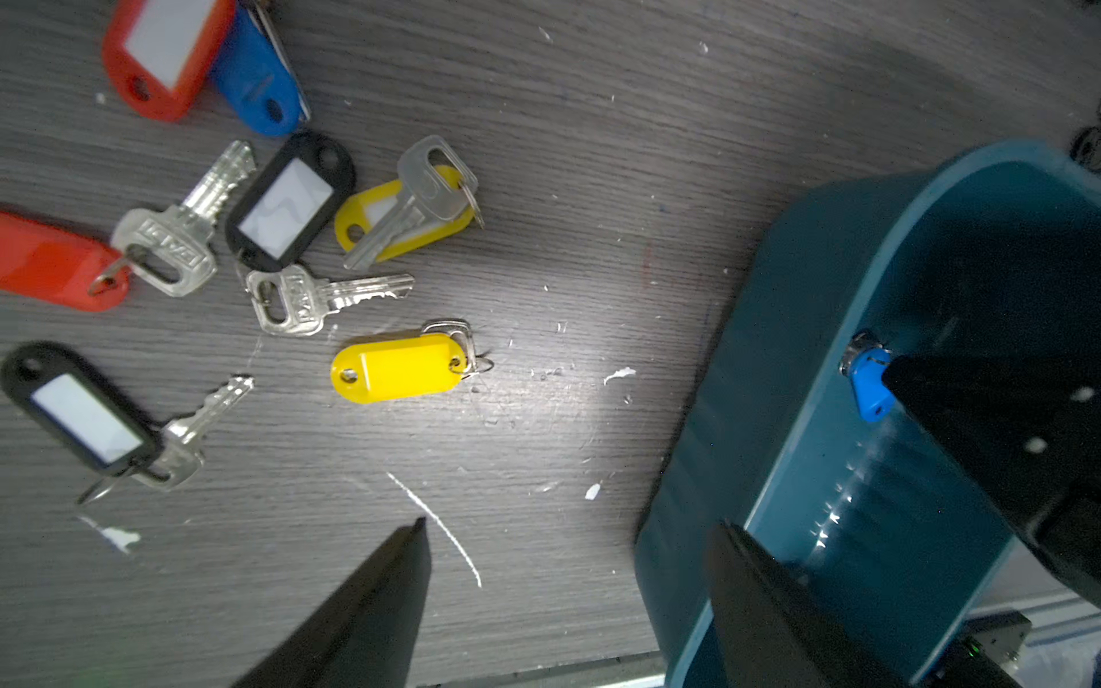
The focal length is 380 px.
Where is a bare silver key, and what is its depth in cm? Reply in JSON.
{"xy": [426, 199], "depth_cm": 13.3}
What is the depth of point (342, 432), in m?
0.155
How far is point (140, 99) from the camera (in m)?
0.109
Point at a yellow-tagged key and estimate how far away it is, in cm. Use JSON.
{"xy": [380, 371], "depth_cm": 14.6}
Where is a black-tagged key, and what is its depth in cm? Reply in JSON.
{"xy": [296, 194], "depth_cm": 12.5}
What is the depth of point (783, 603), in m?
0.067
